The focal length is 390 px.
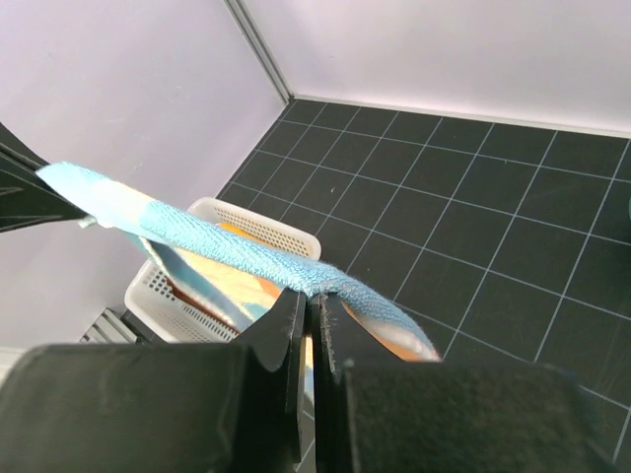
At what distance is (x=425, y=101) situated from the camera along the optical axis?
825 mm

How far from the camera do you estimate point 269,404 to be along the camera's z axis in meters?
0.050

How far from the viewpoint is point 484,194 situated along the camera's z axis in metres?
0.663

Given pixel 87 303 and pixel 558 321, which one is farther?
pixel 87 303

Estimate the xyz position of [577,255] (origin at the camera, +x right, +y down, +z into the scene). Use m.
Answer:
(0.376, 0.028, 0.552)

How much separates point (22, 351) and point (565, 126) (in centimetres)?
111.9

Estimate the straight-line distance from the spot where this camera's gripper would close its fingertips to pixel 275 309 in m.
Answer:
0.048

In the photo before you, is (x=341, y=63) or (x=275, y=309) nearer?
(x=275, y=309)

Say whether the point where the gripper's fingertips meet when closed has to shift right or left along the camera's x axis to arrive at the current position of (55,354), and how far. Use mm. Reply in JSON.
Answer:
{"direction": "left", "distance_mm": 20}

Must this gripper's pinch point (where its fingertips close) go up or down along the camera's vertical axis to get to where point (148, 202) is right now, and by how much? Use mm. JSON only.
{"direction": "up", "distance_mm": 34}

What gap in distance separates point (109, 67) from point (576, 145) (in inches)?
33.96

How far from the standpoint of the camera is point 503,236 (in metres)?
0.612

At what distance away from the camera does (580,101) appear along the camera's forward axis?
63.1cm

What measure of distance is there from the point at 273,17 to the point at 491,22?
0.486 m

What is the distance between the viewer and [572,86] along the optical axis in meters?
0.619

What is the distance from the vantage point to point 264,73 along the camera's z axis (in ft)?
3.344

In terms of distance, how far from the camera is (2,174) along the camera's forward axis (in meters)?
0.227

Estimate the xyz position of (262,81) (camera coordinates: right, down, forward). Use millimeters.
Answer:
(-144, -412, 1023)

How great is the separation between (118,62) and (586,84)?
83.5cm

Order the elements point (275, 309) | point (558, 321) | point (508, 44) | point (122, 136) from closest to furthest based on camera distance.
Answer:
point (275, 309)
point (558, 321)
point (508, 44)
point (122, 136)

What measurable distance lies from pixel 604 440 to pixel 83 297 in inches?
37.07

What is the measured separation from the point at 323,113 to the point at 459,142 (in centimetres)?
36.0

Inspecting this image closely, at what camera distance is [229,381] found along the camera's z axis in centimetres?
3.2

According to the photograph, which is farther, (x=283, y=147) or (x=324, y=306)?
(x=283, y=147)

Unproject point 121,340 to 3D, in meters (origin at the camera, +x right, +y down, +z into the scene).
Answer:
(-0.416, 0.222, 0.816)

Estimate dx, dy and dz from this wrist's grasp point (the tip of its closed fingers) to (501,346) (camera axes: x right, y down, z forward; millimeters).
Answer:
(257, 134, 380)

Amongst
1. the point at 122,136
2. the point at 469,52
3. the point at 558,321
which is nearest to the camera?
the point at 558,321
